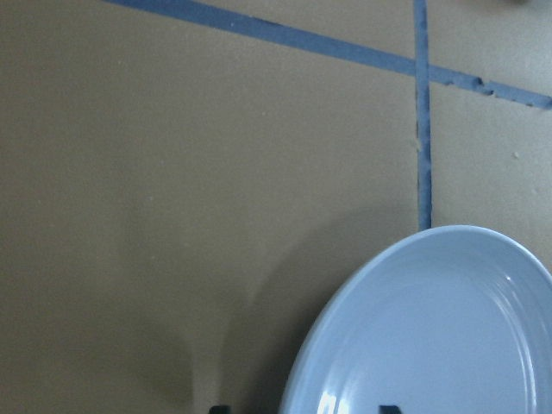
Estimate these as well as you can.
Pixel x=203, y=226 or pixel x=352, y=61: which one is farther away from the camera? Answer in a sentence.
As for pixel x=203, y=226 and pixel x=352, y=61, the farther away is pixel x=352, y=61.
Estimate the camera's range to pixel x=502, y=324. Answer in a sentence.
The depth of pixel x=502, y=324 is 23 centimetres.
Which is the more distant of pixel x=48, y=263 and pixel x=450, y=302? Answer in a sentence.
Looking at pixel x=48, y=263 and pixel x=450, y=302, the one further back is pixel x=450, y=302.
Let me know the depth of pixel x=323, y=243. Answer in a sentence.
The depth of pixel x=323, y=243 is 19 centimetres.
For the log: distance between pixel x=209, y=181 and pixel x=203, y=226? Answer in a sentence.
The Euclidean distance from pixel x=209, y=181 to pixel x=203, y=226 measures 2 centimetres.
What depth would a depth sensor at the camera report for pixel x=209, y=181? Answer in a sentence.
From the viewpoint of this photo, pixel x=209, y=181 is 17 centimetres away.
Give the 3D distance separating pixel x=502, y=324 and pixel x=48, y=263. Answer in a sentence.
The Euclidean distance from pixel x=502, y=324 to pixel x=48, y=263 measures 24 centimetres.
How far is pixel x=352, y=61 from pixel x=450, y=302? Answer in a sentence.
A string stretched from pixel x=352, y=61 to pixel x=450, y=302 would measure 14 centimetres.
